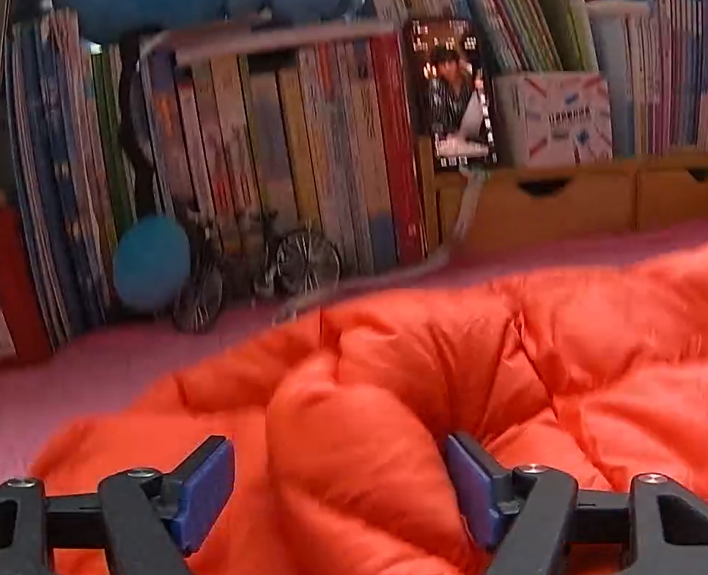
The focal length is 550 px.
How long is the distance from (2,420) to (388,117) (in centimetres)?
40.9

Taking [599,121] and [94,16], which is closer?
[94,16]

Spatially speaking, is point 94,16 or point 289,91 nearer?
point 94,16

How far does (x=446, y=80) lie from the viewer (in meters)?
0.501

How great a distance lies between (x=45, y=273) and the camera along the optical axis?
0.412 meters

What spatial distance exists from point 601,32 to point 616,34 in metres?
0.018

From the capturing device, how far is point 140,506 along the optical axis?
83mm

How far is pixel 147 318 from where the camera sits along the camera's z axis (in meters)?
0.453

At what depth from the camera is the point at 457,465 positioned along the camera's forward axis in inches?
4.79

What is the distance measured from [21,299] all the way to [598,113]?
0.575 metres

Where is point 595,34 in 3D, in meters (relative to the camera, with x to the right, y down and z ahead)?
(0.274, -0.290, 0.535)

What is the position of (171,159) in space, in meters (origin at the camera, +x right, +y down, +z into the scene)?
(-0.158, -0.113, 0.453)

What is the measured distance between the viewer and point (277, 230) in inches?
19.56

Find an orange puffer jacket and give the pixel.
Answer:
(599, 385)

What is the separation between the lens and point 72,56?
37.6 cm

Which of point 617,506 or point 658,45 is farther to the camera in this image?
point 658,45

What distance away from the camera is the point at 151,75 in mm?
424
